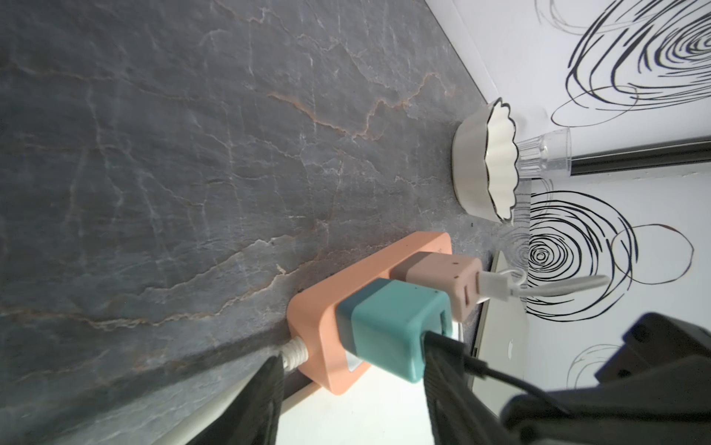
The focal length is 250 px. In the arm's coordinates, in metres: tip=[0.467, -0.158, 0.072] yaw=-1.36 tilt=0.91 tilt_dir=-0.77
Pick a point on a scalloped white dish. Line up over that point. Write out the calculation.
Scalloped white dish: pixel (484, 165)
Spot straight below the gripper: (270, 322)
Offset right in the picture ≈ 0.218 m
Offset up in the picture ≈ 0.107 m
Picture right, in the arm's axes = (cos(yaw), sin(yaw)) = (cos(-1.36), sin(-1.36)) = (0.209, -0.978)
Picture up, in the arm's axes = (-sin(yaw), cos(yaw)) = (0.978, 0.209)
Move = offset right · picture right + offset up · picture up = 0.218 · (0.209, -0.978) + 0.107 · (0.978, 0.209) = (0.150, -0.191) m
Goal = tip + move = (0.467, -0.158) + (0.150, -0.191) = (0.617, -0.349) m
Length of the move = √(0.150² + (-0.191)²) = 0.243 m
Already lined up (within 0.02 m)? 0.243 ≥ 0.02, so no
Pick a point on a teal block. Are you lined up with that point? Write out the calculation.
Teal block: pixel (389, 331)
Spot straight below the gripper: (270, 322)
Offset right in the picture ≈ 0.018 m
Offset up in the picture ≈ 0.008 m (measured in the arm's xy plane; from this camera angle, the point appears below the landing spot)
Picture right, in the arm's axes = (cos(yaw), sin(yaw)) = (cos(-1.36), sin(-1.36)) = (0.209, -0.978)
Picture up, in the arm's axes = (-sin(yaw), cos(yaw)) = (0.978, 0.209)
Move = offset right · picture right + offset up · picture up = 0.018 · (0.209, -0.978) + 0.008 · (0.978, 0.209) = (0.012, -0.016) m
Goal = tip + move = (0.467, -0.158) + (0.012, -0.016) = (0.479, -0.174) m
Length of the move = √(0.012² + (-0.016)²) = 0.02000 m
Lined up (within 0.02 m)? 0.02000 ≥ 0.02, so no
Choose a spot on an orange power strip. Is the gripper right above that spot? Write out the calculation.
Orange power strip: pixel (319, 304)
Spot straight below the gripper: (270, 322)
Offset right in the picture ≈ 0.014 m
Offset up in the picture ≈ 0.011 m
Picture right, in the arm's axes = (cos(yaw), sin(yaw)) = (cos(-1.36), sin(-1.36)) = (0.209, -0.978)
Picture up, in the arm's axes = (-sin(yaw), cos(yaw)) = (0.978, 0.209)
Move = offset right · picture right + offset up · picture up = 0.014 · (0.209, -0.978) + 0.011 · (0.978, 0.209) = (0.014, -0.011) m
Goal = tip + move = (0.467, -0.158) + (0.014, -0.011) = (0.481, -0.169) m
Length of the move = √(0.014² + (-0.011)²) = 0.018 m
Lined up (within 0.02 m)? 0.018 < 0.02, so yes
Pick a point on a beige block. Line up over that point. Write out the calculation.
Beige block: pixel (434, 276)
Spot straight below the gripper: (270, 322)
Offset right in the picture ≈ 0.068 m
Offset up in the picture ≈ 0.021 m
Picture right, in the arm's axes = (cos(yaw), sin(yaw)) = (cos(-1.36), sin(-1.36)) = (0.209, -0.978)
Picture up, in the arm's axes = (-sin(yaw), cos(yaw)) = (0.978, 0.209)
Move = offset right · picture right + offset up · picture up = 0.068 · (0.209, -0.978) + 0.021 · (0.978, 0.209) = (0.035, -0.062) m
Goal = tip + move = (0.467, -0.158) + (0.035, -0.062) = (0.502, -0.220) m
Length of the move = √(0.035² + (-0.062)²) = 0.071 m
Already lined up (within 0.02 m)? 0.071 ≥ 0.02, so no
